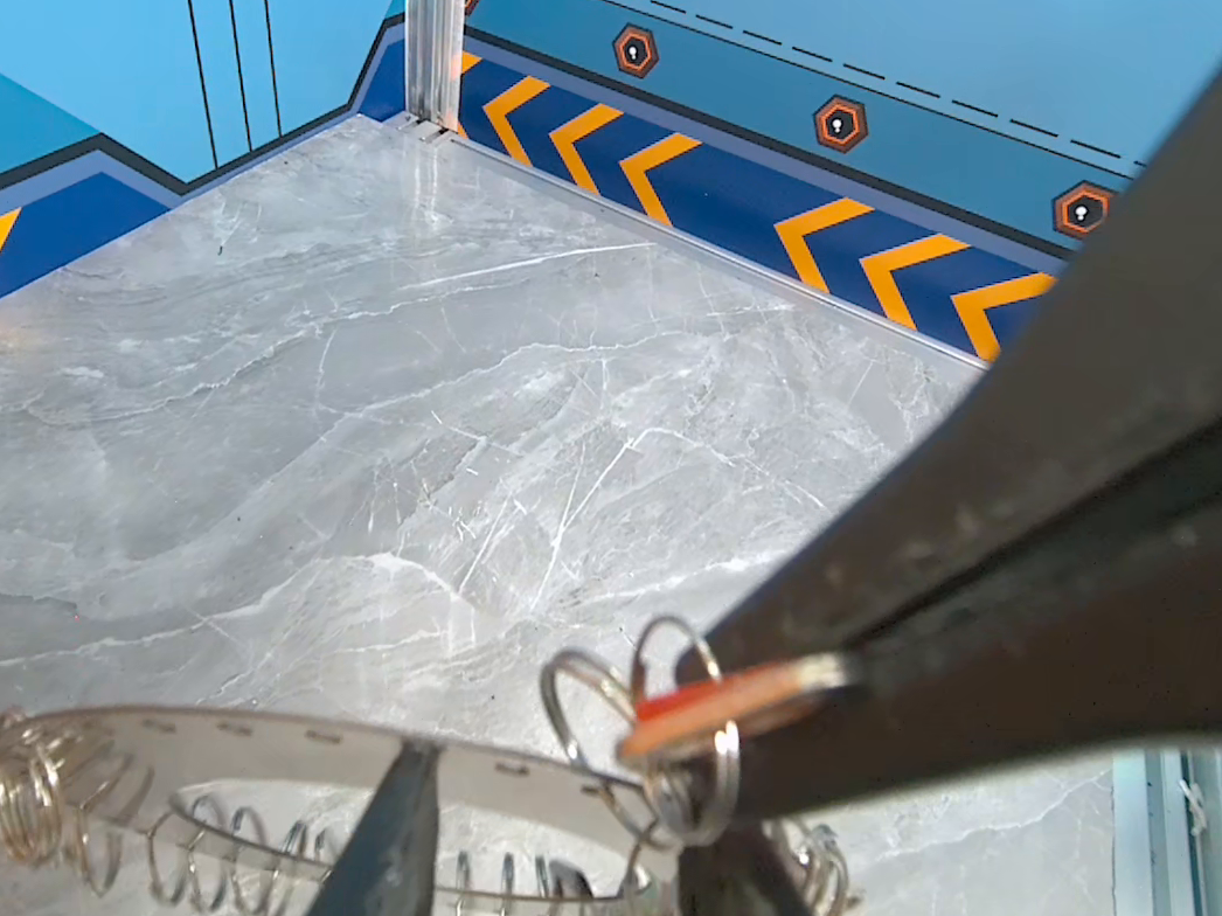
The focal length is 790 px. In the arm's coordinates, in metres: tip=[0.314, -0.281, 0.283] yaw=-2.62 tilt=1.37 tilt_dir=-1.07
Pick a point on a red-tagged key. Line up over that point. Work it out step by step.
Red-tagged key: at (689, 705)
Going straight down, the gripper lands: below the picture
Offset right in the picture ≈ 0.008 m
Offset up in the picture ≈ -0.007 m, ignoring height (the point only appears above the landing spot because of the viewpoint)
Picture right, in the arm's axes = (cos(yaw), sin(yaw)) = (cos(-2.62), sin(-2.62)) = (-0.867, -0.498)
Picture up, in the arm's axes = (-sin(yaw), cos(yaw)) = (0.498, -0.867)
Move = offset right · picture right + offset up · picture up = 0.008 · (-0.867, -0.498) + (-0.007) · (0.498, -0.867) = (-0.010, 0.002) m
New position = tip + move = (0.314, -0.281) + (-0.010, 0.002) = (0.304, -0.279) m
Distance to move = √((-0.010)² + 0.002²) = 0.010 m
Lined up already (within 0.02 m)? 0.010 < 0.02, so yes
